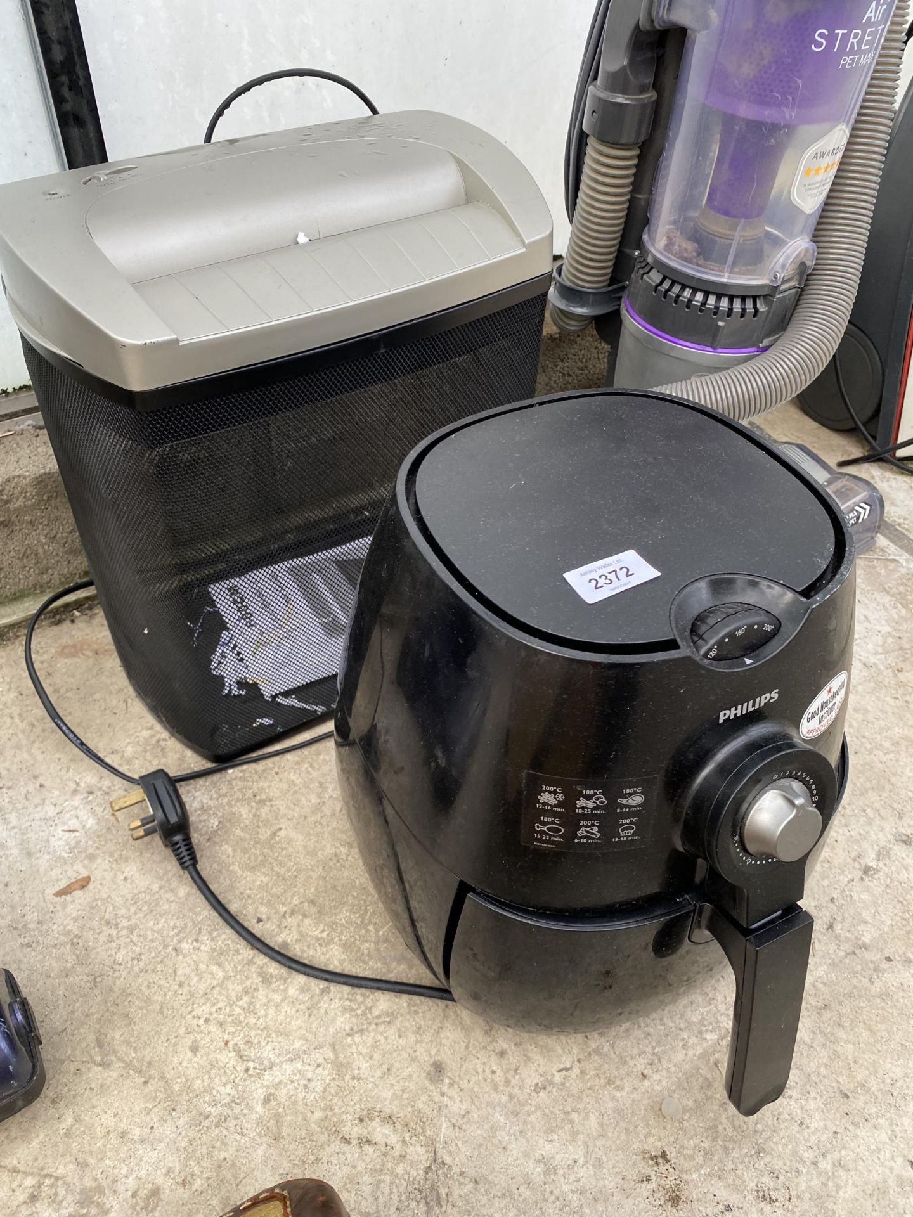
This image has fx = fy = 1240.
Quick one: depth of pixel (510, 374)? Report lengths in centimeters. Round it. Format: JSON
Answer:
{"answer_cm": 98}
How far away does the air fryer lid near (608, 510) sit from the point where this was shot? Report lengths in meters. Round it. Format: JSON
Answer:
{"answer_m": 0.66}
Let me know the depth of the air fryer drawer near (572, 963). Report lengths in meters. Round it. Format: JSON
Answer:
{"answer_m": 0.68}
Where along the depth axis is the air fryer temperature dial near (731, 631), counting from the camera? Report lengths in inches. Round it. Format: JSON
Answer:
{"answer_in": 23}
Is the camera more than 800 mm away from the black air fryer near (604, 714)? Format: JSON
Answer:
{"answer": false}
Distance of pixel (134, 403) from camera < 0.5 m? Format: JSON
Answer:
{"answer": false}
